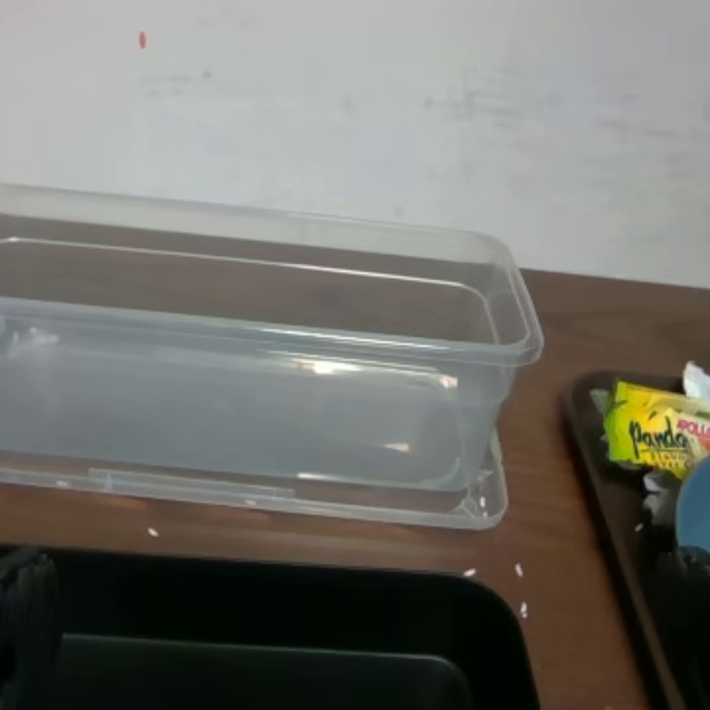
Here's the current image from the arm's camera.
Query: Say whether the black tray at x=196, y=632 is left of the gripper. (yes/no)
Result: yes
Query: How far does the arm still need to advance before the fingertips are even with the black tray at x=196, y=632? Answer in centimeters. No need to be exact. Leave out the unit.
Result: 11
